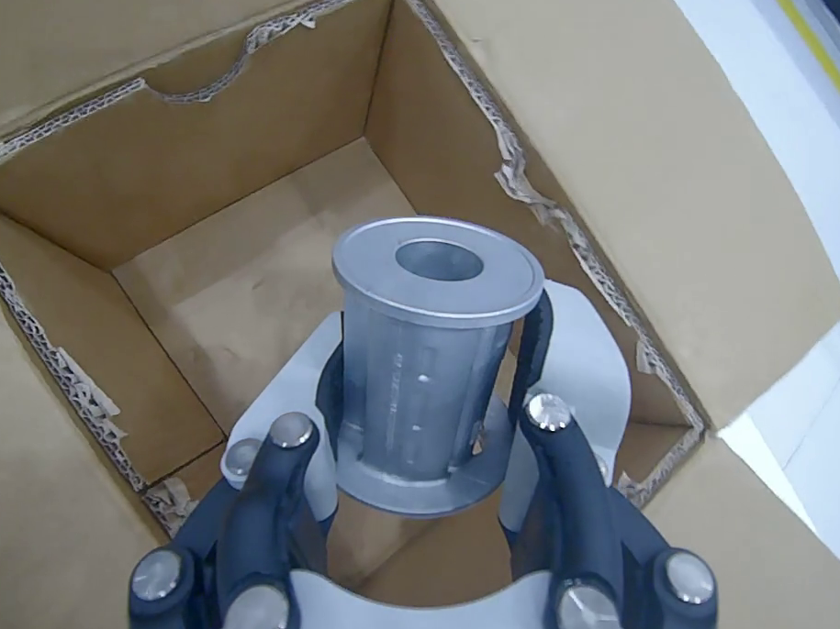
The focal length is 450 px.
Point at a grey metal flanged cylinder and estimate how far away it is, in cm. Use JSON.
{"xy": [420, 380], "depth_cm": 9.7}
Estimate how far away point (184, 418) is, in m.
0.269
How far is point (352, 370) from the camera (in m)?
0.105
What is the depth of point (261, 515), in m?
0.072
